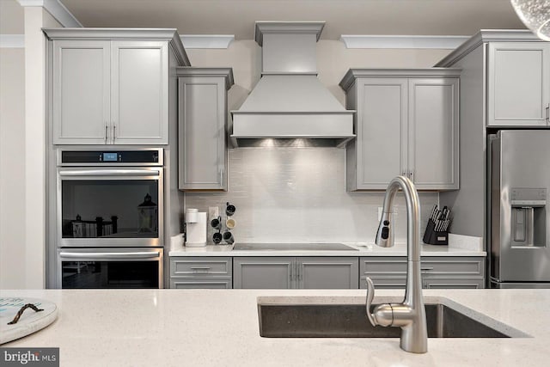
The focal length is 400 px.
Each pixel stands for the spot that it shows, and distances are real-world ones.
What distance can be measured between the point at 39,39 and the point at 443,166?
326 cm

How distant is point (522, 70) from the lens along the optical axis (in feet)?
9.75

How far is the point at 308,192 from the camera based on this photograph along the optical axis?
3.70 meters

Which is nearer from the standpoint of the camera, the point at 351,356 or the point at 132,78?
the point at 351,356

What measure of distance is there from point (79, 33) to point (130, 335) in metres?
2.56

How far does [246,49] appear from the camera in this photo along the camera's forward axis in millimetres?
3734

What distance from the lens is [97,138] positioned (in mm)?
2902

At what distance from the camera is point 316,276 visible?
3.02 meters

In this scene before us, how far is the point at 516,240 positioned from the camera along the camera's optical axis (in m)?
2.84

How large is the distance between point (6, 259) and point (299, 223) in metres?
2.77

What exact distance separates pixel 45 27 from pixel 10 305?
7.79 feet

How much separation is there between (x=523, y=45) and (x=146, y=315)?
318 cm

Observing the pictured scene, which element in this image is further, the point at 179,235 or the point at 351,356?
the point at 179,235

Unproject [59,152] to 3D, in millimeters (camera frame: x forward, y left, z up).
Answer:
(2885, 1559, 224)

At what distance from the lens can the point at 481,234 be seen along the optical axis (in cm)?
294

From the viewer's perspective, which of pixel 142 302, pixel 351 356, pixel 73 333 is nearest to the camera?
pixel 351 356

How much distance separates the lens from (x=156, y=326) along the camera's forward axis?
46.6 inches

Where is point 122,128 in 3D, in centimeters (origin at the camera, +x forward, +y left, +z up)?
(292, 112, 40)

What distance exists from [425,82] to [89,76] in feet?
8.72

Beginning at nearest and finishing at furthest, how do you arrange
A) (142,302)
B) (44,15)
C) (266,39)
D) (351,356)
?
(351,356) → (142,302) → (44,15) → (266,39)

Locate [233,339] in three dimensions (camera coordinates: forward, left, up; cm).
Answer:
(107, 11, -42)

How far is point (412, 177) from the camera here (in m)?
3.34

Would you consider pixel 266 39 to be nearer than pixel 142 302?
No
